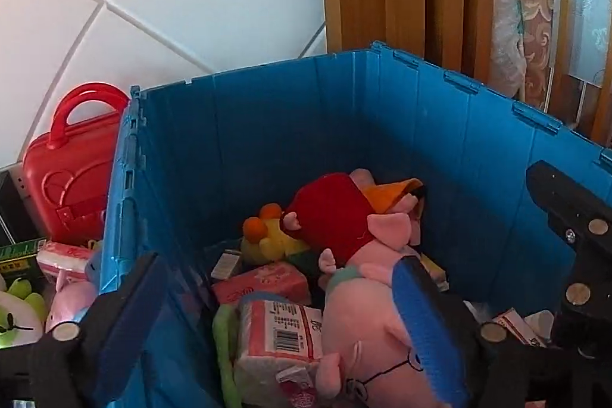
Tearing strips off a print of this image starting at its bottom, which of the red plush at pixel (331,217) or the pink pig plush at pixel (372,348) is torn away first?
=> the pink pig plush
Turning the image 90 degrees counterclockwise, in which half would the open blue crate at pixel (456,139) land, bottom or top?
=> top
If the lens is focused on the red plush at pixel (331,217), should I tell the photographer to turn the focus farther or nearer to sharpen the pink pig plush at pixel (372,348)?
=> nearer
